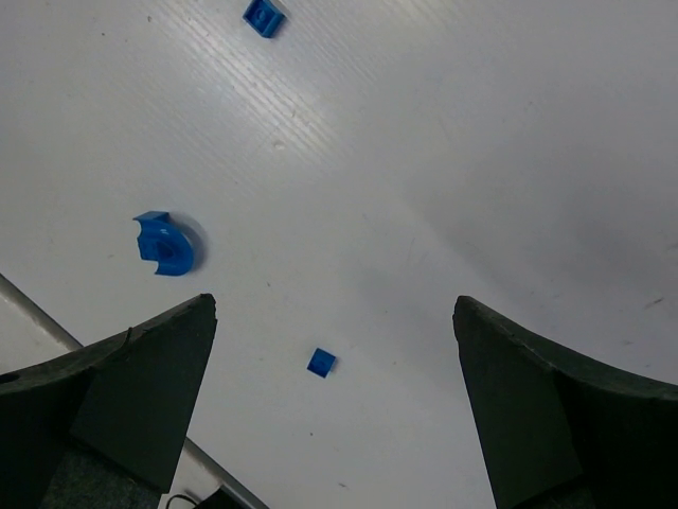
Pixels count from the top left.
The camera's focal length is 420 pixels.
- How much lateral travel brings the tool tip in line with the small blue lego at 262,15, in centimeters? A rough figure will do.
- Left by 4 centimeters
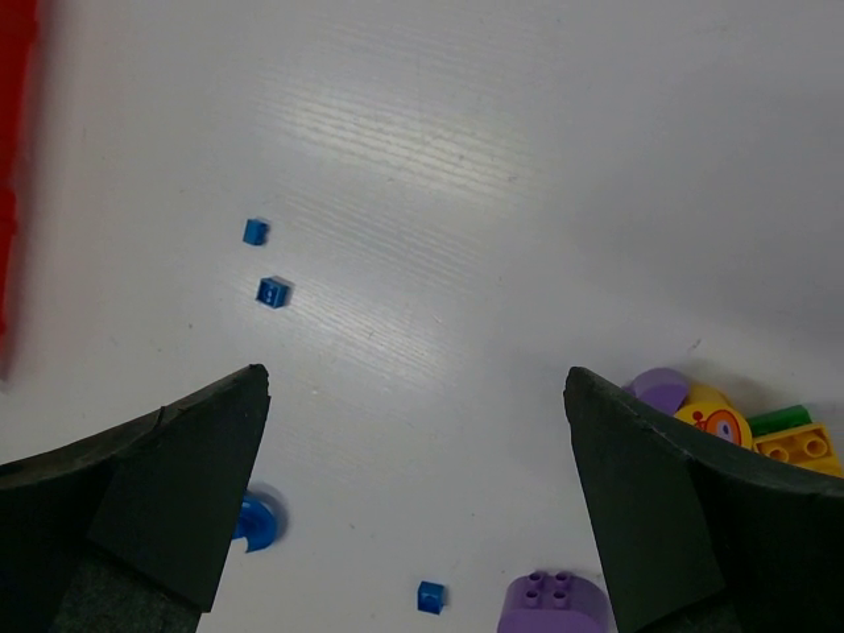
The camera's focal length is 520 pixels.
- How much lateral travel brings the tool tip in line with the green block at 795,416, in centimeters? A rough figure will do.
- Right by 19 centimeters
